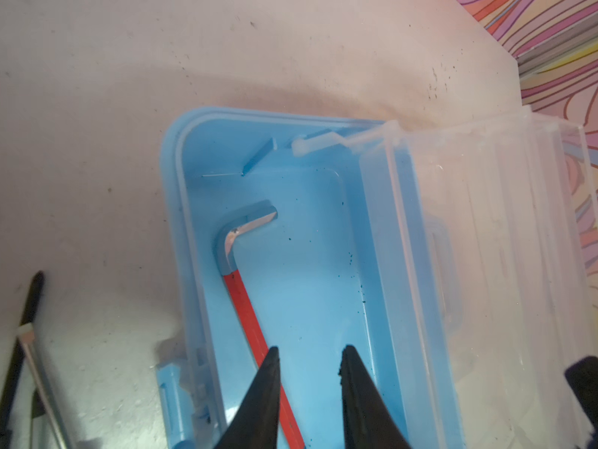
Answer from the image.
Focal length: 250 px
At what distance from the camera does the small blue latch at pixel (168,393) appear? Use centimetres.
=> 14.2
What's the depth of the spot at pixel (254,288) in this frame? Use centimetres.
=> 18.0
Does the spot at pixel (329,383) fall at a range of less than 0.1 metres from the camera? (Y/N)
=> N.
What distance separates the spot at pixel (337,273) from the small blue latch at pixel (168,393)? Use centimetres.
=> 13.7
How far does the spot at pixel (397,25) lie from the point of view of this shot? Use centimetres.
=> 30.3
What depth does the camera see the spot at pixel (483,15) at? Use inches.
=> 17.7
